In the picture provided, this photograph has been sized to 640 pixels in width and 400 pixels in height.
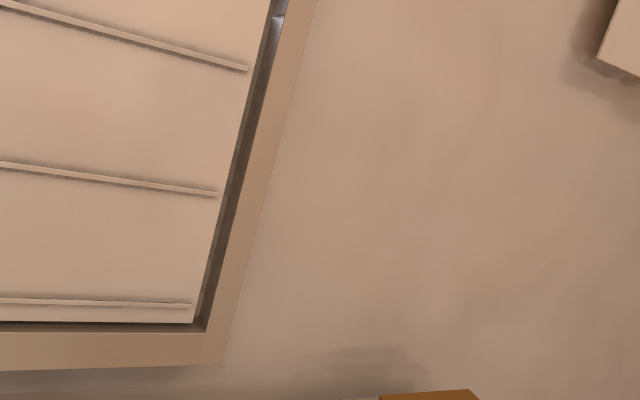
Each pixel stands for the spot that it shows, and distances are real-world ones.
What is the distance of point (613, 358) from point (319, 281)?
3.753ft

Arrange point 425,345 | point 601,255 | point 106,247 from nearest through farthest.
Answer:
1. point 106,247
2. point 425,345
3. point 601,255

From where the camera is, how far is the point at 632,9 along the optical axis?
0.976 meters

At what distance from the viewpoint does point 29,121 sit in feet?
1.941

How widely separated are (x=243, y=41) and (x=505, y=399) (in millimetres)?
1223

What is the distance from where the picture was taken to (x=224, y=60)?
2.152ft

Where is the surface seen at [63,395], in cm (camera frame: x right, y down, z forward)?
(-42.6, 32.5, 83.5)

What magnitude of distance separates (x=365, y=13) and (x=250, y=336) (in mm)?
618

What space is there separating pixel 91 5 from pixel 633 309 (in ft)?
5.361

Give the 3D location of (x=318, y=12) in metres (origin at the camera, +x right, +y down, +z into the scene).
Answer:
(-0.002, -0.298, 0.797)

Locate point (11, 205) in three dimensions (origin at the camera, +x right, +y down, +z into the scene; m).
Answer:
(-0.377, 0.007, 0.614)

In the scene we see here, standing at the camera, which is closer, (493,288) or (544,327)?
(493,288)

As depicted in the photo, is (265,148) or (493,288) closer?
(265,148)

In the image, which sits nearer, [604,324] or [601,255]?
[601,255]

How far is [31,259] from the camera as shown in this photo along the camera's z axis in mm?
645

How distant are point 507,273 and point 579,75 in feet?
1.566

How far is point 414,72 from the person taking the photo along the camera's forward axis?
91.0cm

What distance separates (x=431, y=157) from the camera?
0.993m

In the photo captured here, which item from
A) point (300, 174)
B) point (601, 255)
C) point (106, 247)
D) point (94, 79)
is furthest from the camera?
point (601, 255)

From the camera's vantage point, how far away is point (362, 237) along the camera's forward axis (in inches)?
38.90

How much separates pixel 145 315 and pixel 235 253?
0.158 metres

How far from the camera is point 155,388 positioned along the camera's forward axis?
0.905 m

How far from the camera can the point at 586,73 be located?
43.15 inches
